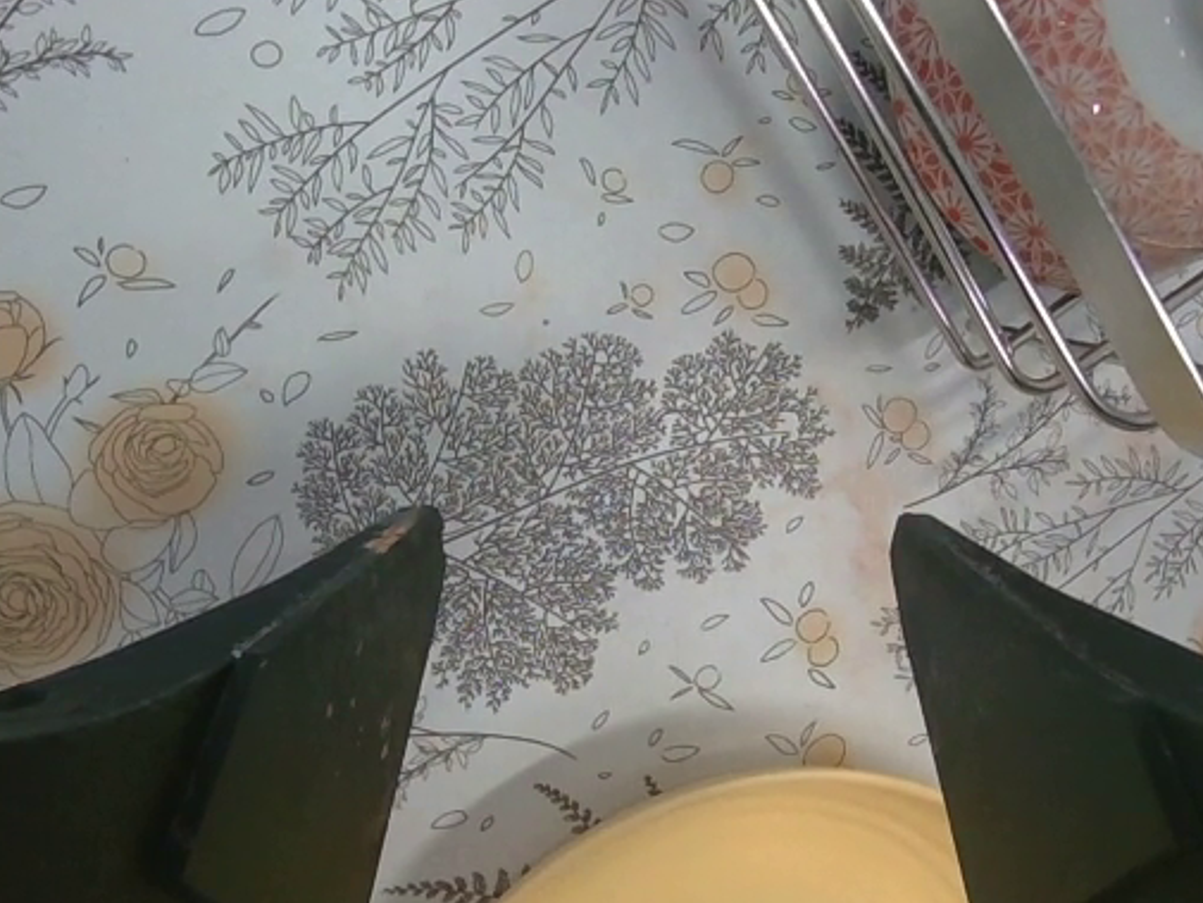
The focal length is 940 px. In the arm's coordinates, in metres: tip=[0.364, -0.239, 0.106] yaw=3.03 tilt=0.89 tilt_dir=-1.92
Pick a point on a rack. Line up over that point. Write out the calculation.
Rack: at (982, 315)
Going straight down, the gripper lands at: (574, 485)
Gap right in the image ≈ 0.077 m
Gap up in the image ≈ 0.040 m
Image right, in the arm's axes = (cos(yaw), sin(yaw)) = (cos(3.03), sin(3.03)) = (-0.994, 0.111)
Image up, in the arm's axes = (-sin(yaw), cos(yaw)) = (-0.111, -0.994)
Move = gap right × image right + gap up × image up = 0.077 × (-0.994, 0.111) + 0.040 × (-0.111, -0.994) = (-0.081, -0.031) m
Target = tip + move = (0.364, -0.239) + (-0.081, -0.031) = (0.283, -0.270) m
Length of the move = √((-0.081)² + (-0.031)²) = 0.087 m
Already lined up (within 0.02 m)? 0.087 ≥ 0.02, so no
